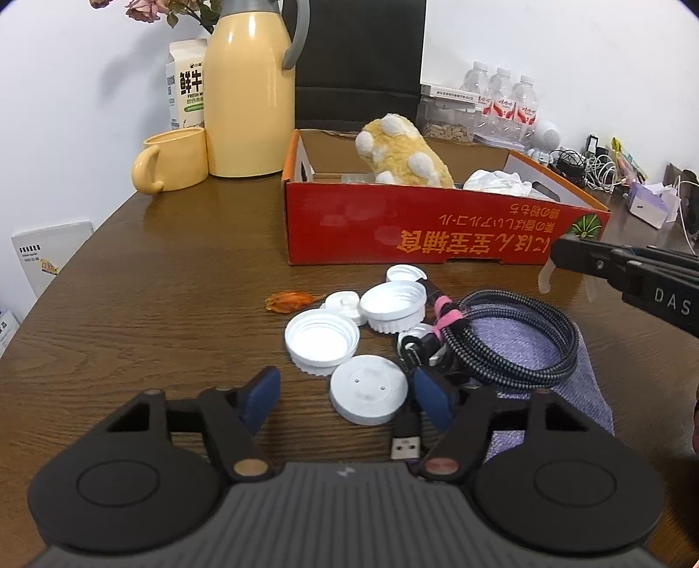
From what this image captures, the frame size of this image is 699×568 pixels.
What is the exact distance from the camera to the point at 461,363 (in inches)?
6.29

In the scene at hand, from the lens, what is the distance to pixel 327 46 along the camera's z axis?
1.479 feet

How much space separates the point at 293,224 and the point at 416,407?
0.507ft

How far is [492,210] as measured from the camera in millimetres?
242

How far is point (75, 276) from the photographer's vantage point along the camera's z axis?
23.9cm

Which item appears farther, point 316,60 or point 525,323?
point 316,60

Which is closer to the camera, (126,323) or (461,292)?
(126,323)

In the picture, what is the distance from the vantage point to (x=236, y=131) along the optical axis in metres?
0.394

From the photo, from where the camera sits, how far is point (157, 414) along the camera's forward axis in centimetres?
7.7

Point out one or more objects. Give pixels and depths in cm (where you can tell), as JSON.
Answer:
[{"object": "white crumpled cloth", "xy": [498, 184], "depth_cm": 31.3}, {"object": "coiled braided cable", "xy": [511, 345]}, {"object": "purple cloth", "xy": [586, 393], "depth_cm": 14.6}, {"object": "milk carton", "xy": [186, 83], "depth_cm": 40.0}, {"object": "red cardboard box", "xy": [437, 236], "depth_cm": 25.4}, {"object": "small orange scrap", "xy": [288, 302], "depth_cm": 21.3}]

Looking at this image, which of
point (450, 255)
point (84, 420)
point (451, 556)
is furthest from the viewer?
point (450, 255)

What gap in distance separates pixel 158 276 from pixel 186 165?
233mm

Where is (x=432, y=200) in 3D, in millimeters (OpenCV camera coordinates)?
(64, -68, 232)

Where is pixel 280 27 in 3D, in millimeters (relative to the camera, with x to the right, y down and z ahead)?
(-93, -366, 334)

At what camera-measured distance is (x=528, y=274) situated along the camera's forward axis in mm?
274

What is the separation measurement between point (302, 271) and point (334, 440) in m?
0.144

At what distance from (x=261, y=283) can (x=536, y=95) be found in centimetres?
80.1

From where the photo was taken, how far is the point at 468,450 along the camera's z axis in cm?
6.5
